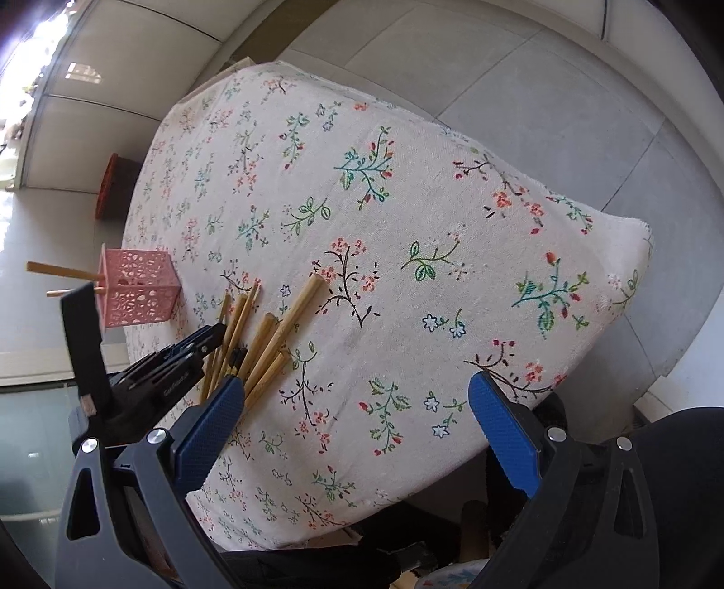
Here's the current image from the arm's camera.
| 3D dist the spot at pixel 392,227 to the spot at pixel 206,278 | 20.1 cm |
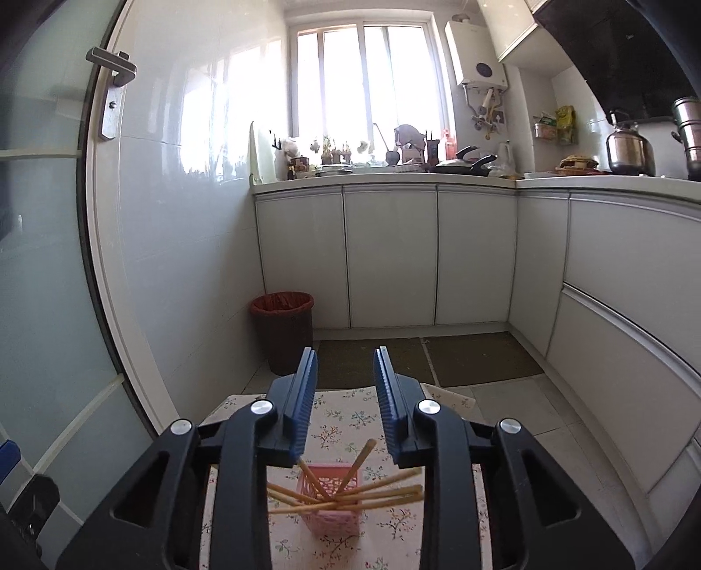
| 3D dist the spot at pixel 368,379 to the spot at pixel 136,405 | 83.2 cm |
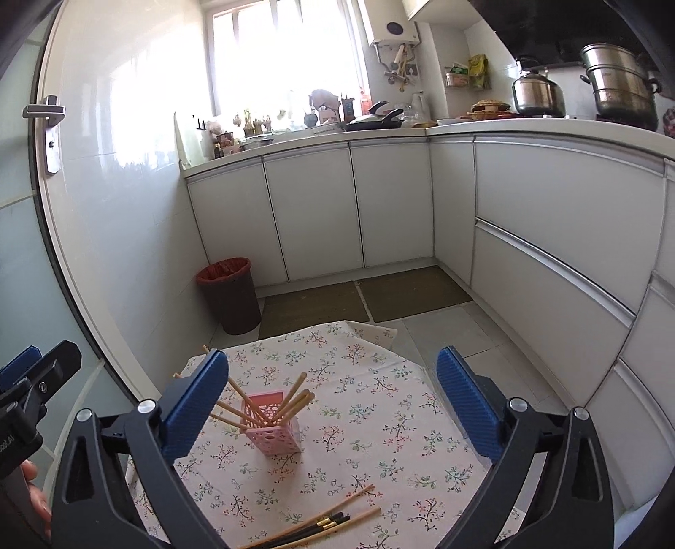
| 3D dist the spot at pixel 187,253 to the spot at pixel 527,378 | 143.2 cm |
